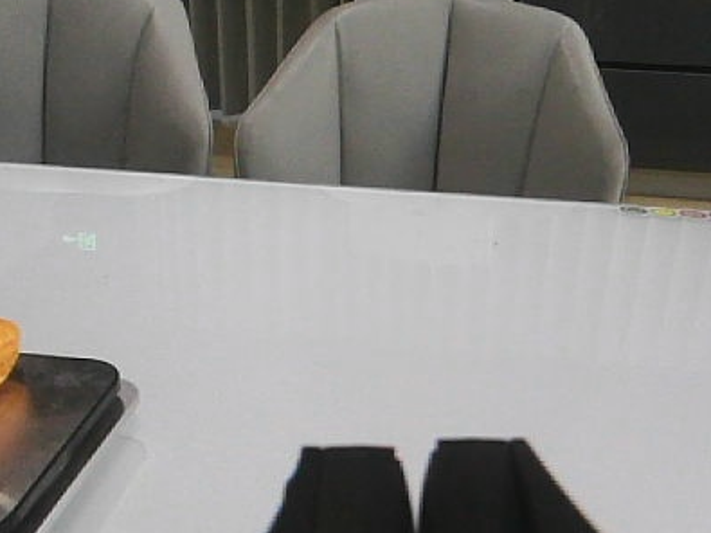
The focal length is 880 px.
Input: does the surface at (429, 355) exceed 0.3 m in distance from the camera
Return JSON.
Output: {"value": true}
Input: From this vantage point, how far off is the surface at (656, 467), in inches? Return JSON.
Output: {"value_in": 18}
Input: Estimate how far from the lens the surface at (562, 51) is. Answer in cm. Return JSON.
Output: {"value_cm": 109}
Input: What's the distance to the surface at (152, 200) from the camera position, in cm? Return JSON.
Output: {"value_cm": 84}
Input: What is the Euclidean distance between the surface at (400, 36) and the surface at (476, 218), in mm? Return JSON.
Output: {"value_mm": 442}
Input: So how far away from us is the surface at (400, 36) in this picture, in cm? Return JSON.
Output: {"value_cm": 117}
